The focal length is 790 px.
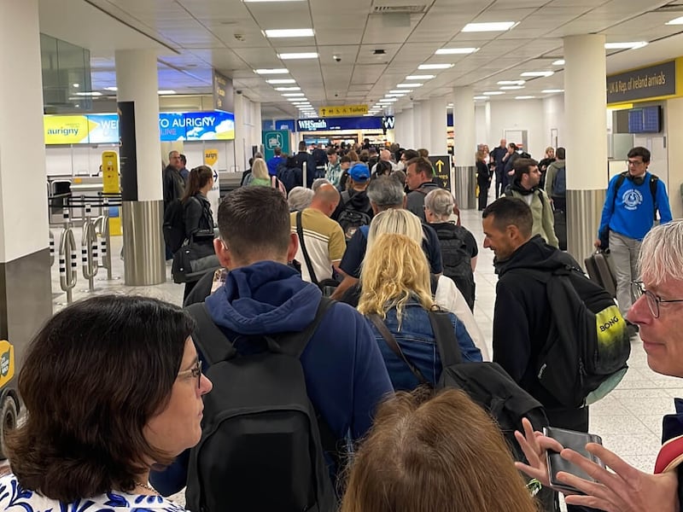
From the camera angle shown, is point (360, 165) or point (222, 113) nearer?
point (360, 165)

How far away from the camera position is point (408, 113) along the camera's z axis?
1396 inches

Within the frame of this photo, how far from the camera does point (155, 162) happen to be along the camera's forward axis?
36.1 feet

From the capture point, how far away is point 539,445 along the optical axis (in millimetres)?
1674

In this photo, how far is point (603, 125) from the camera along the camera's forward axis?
10844 millimetres

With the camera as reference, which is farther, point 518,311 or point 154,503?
point 518,311

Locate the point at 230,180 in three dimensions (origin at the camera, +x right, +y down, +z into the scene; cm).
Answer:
(-227, -155, 1628)

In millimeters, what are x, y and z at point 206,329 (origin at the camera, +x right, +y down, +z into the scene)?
(-349, 191, 2043)

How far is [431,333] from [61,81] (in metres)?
7.15

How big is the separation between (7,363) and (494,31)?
7789 mm

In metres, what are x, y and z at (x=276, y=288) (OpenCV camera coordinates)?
(-0.17, 0.09, 2.12)

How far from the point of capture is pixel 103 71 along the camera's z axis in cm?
1466

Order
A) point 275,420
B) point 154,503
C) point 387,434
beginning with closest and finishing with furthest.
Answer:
point 387,434 → point 154,503 → point 275,420

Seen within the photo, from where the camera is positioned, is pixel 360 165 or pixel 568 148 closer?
pixel 360 165

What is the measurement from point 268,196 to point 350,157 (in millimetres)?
10495

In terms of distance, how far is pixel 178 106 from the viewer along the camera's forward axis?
74.9ft

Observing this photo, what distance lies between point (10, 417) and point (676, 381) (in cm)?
480

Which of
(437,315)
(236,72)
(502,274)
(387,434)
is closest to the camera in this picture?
(387,434)

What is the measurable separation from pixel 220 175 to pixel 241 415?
15.1 metres

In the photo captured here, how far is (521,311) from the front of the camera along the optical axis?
3.13 meters

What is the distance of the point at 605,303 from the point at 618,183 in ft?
15.9

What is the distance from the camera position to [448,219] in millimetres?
5137

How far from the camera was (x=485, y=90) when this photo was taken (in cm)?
2289
